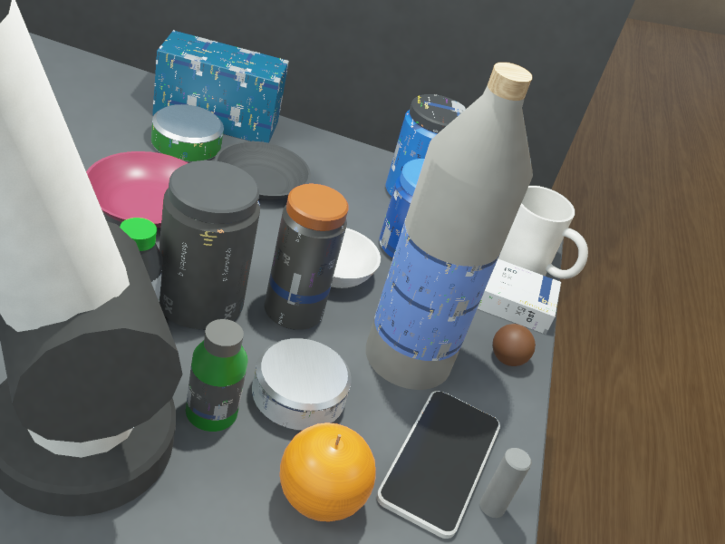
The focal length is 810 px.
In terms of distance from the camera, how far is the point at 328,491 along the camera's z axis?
1.972ft

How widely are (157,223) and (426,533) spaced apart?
41.1 centimetres

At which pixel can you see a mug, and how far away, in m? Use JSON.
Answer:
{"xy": [542, 234], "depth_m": 0.897}

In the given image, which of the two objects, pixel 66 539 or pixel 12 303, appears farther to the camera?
pixel 66 539

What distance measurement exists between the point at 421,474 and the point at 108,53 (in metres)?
1.066

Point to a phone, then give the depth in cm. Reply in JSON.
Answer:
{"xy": [439, 464], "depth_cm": 70.2}

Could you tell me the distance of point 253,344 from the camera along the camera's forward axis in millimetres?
773

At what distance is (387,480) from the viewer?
0.677 metres

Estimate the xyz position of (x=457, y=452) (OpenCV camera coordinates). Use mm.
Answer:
(83, 159, 717)

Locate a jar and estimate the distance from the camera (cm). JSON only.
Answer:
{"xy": [207, 242], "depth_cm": 70.0}

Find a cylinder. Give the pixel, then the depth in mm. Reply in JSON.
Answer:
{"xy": [505, 482], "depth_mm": 653}

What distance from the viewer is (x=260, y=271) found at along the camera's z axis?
857mm

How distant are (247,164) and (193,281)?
304mm

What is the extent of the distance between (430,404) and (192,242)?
26.2 cm

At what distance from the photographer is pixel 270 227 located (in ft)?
3.018

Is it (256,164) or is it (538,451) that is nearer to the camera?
(538,451)

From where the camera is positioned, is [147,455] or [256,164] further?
[256,164]

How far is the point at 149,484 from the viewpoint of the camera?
62.5 centimetres

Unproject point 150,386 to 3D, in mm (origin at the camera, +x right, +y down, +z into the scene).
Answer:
(-144, 78, 553)

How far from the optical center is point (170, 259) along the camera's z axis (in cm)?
72.5

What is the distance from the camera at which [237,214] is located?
27.38 inches
